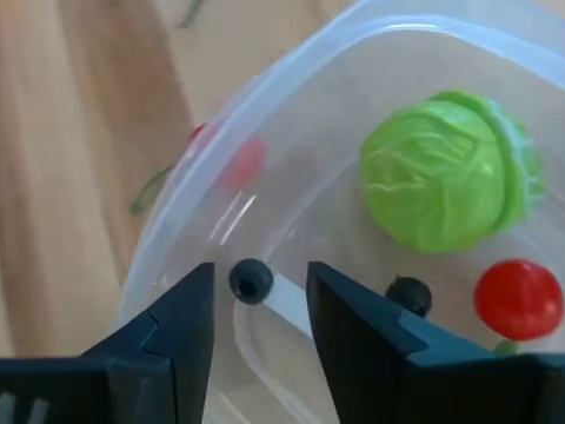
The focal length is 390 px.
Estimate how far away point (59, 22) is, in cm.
17.0
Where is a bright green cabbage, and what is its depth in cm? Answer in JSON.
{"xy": [449, 171], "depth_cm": 11.6}
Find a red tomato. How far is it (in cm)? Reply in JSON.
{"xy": [520, 298], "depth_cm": 12.6}
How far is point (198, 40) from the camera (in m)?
0.171
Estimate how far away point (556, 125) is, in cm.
15.4
